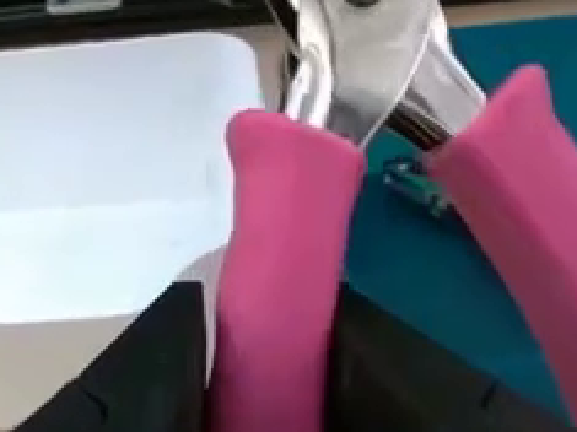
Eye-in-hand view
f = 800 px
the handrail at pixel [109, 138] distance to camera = no handrail in this image
camera-to-spot at [344, 364] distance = 9.0 centimetres
Euclidean distance the spot at [349, 109] to the spot at [246, 320] = 2.8 centimetres
pliers in frame = yes
